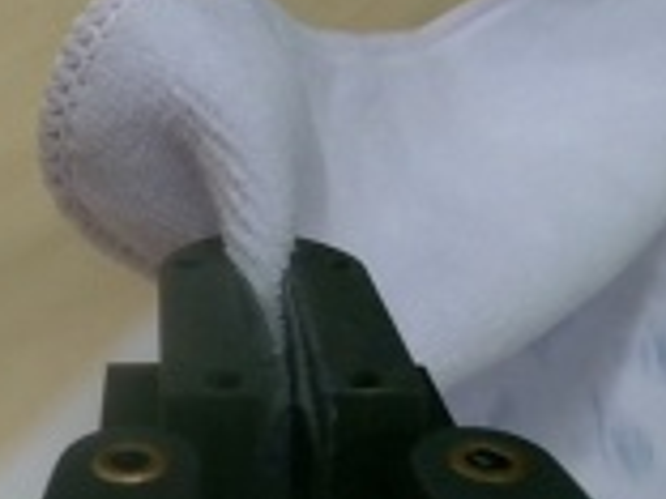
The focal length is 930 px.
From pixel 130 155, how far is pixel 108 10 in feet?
0.065

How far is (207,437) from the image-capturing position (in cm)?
7.7

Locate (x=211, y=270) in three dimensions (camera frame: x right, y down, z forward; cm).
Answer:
(-1.3, 0.2, 9.8)

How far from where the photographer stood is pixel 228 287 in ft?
0.311

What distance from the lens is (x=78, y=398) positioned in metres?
0.248

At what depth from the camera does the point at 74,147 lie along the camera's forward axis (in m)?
0.121

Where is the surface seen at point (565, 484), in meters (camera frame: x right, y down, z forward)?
(0.017, 0.017, 0.072)

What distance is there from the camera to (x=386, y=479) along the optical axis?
0.078 meters

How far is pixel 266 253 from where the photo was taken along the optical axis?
0.339 feet

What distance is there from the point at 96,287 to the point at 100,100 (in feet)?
0.557

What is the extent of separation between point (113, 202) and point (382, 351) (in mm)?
55

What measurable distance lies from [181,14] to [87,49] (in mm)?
13

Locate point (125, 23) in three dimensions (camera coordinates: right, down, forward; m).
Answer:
(-0.027, -0.029, 0.118)

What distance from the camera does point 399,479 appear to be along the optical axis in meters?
0.076

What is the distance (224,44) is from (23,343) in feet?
0.531

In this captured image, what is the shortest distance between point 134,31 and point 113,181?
2.0 centimetres

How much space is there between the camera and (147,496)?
6.6 cm

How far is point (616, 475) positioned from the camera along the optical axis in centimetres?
29.5
